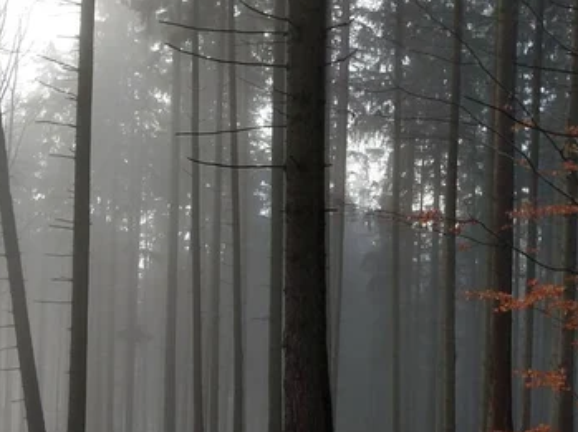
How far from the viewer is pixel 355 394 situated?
4271 centimetres

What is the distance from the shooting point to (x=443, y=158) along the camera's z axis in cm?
2253

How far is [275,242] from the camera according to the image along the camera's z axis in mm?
14929

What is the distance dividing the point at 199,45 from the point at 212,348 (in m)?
8.03

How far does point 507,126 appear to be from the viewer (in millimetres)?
14590

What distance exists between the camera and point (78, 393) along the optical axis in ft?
41.3

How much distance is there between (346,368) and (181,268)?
1378 centimetres

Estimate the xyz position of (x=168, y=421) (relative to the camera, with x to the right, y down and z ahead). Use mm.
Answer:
(-3459, 5879, 20601)

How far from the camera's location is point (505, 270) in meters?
11.7

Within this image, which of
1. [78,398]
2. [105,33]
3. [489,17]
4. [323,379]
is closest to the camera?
[323,379]

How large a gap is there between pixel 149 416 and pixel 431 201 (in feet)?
94.0

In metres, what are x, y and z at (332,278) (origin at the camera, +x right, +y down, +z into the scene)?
(1.39, 2.04, 23.41)

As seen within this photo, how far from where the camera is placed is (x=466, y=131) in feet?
71.1

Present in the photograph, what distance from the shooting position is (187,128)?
2521 centimetres

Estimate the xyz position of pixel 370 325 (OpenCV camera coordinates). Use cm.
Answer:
(486, 656, 4328)

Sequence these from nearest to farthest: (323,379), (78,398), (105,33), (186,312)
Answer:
1. (323,379)
2. (78,398)
3. (105,33)
4. (186,312)

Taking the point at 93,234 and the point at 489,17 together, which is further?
the point at 93,234

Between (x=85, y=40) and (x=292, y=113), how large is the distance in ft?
21.0

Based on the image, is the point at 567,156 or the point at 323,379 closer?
the point at 323,379

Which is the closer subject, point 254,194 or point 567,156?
point 567,156

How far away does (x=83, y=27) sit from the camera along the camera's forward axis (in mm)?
12952

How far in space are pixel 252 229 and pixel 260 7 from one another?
18.1 m

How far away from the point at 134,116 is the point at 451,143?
18002mm
